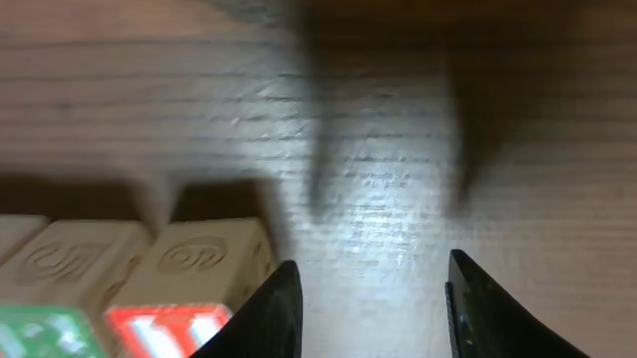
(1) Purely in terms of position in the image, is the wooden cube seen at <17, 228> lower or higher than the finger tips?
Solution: In the image, the wooden cube seen at <17, 228> appears higher than the finger tips.
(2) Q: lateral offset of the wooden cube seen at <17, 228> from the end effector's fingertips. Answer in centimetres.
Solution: About 10.3 centimetres to the left, I think.
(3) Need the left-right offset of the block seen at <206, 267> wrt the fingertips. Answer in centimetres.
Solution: Roughly 4.0 centimetres to the left.
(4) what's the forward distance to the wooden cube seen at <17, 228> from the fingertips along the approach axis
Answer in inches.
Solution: That'd be 0.7 inches.
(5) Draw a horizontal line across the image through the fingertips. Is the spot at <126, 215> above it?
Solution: Yes.
